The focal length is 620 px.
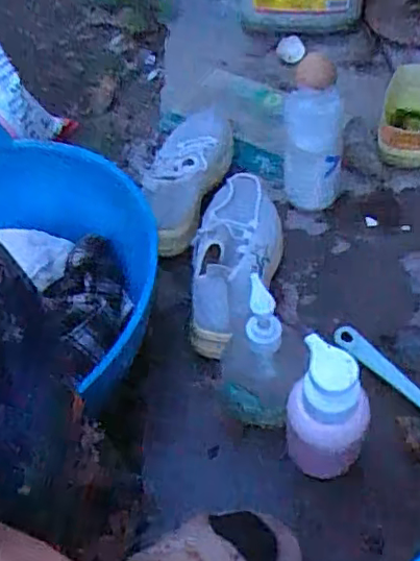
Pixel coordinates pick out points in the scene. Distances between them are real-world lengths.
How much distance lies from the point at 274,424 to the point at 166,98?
60.8 centimetres

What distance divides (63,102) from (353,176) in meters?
0.616

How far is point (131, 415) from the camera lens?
66.2 cm

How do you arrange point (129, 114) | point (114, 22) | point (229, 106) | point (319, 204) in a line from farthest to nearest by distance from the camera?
point (114, 22) > point (129, 114) > point (229, 106) > point (319, 204)

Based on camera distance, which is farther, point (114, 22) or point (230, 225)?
point (114, 22)

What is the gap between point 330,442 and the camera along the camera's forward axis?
0.502 m

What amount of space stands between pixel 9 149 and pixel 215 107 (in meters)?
0.329

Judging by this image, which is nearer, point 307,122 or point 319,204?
point 307,122

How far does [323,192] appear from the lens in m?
0.743

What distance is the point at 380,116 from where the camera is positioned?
33.35 inches

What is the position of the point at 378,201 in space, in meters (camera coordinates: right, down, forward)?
(0.210, -0.098, 0.757)

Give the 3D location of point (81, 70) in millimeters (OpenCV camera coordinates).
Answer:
(-231, -378, 1112)

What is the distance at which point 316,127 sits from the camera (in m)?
0.675

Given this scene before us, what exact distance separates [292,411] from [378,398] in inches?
5.24

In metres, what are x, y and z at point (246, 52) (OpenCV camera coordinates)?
(0.063, -0.391, 1.049)

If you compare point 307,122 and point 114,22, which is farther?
point 114,22

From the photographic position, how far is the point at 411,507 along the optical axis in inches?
21.14

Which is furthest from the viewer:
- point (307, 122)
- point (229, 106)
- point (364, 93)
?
point (229, 106)

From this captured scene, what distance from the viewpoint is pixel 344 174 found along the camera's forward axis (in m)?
0.770

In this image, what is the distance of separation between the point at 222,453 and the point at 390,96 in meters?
0.550

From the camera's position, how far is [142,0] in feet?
3.926

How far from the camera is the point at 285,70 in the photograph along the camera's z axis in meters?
0.914

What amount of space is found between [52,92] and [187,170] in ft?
1.790
